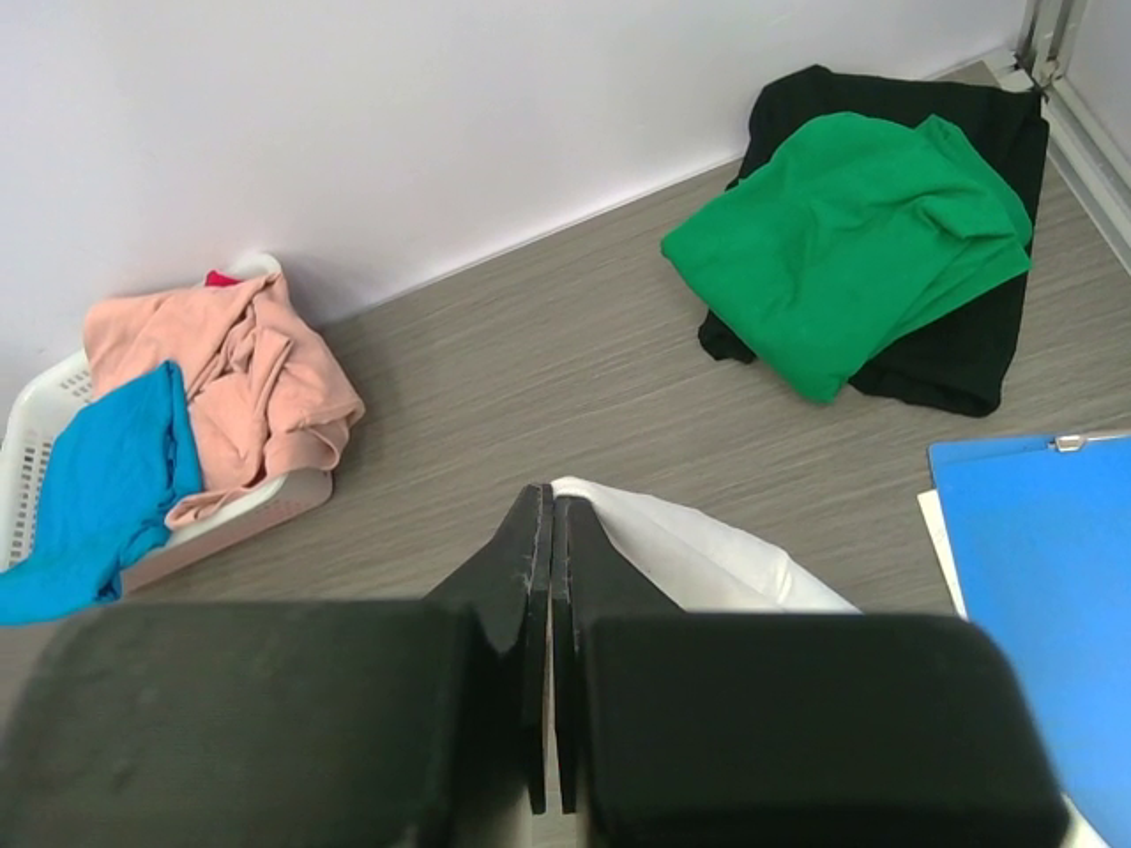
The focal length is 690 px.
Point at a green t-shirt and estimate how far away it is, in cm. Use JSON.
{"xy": [873, 225], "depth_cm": 46.4}
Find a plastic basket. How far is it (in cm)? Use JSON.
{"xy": [48, 401], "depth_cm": 71.5}
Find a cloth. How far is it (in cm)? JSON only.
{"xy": [124, 463], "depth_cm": 59.7}
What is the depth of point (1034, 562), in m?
0.412
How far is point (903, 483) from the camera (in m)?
0.461
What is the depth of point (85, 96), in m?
0.494
